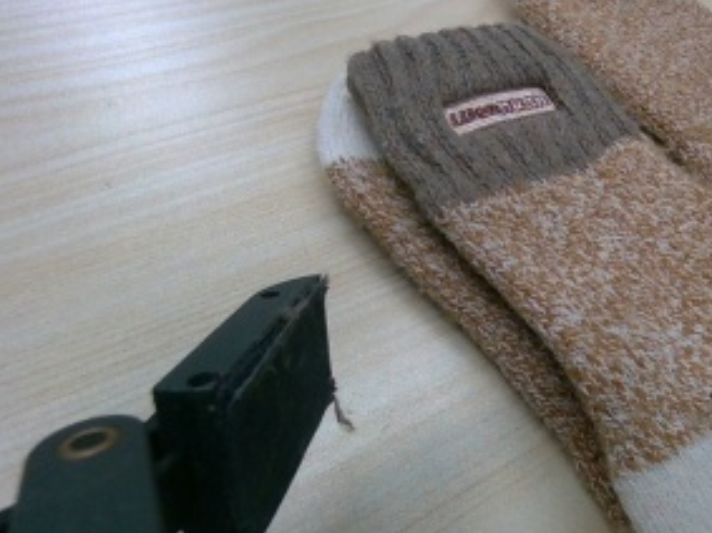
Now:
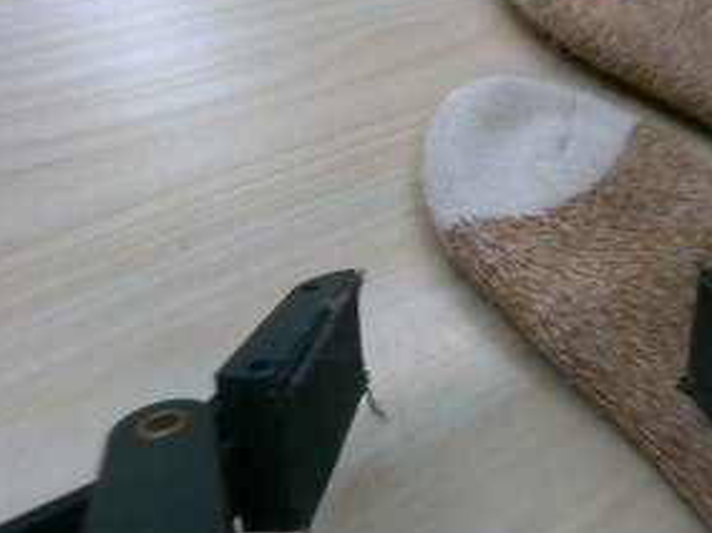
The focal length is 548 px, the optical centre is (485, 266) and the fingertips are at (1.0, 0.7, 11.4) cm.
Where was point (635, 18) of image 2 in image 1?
[606, 28]
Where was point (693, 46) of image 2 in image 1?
[647, 57]
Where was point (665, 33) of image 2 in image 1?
[626, 43]
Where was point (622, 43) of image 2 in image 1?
[579, 38]
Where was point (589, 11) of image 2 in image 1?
[563, 11]
